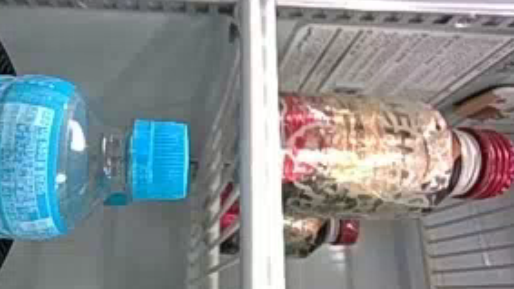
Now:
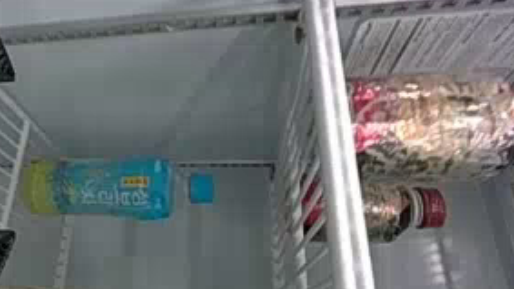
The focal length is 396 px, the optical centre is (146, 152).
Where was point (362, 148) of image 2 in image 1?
[289, 178]
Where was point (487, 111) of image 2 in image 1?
[423, 150]
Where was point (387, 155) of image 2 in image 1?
[316, 190]
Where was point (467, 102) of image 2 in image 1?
[404, 137]
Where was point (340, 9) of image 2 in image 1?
[281, 9]
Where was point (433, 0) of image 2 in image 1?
[376, 13]
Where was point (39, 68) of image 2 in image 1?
out of view
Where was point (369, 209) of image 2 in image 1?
[288, 226]
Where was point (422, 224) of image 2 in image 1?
[336, 241]
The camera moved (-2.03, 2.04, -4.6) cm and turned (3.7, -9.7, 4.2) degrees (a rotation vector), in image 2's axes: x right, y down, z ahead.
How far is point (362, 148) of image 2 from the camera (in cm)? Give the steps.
Match in image 1: (289, 178)
Lens distortion: small
Without the rotation = (289, 178) rotated by (-3.7, 9.7, -4.2) degrees = (374, 193)
Parallax in y = 193 - 148 = 45 px
Pixels from centre = 193 - 152 = 41 px
Depth = (focal length · move down - pixels from centre · move ahead) / parallax = (396 · 2.04 - 41 · (-4.6)) / 45 = (807.84 - (-188.6)) / 45 = 996.44 / 45 = 22.1 cm
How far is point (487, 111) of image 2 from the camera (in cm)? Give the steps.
Match in image 1: (423, 150)
Lens distortion: small
Without the rotation = (423, 150) rotated by (-3.7, 9.7, -4.2) degrees = (537, 151)
Parallax in x = 537 - 487 = 50 px
Pixels from centre = 537 - 146 = 391 px
Depth = (focal length · move right - pixels from centre · move ahead) / parallax = (396 · (-2.03) - 391 · (-4.6)) / 50 = (-803.88 - (-1798.6)) / 50 = 994.72 / 50 = 19.9 cm
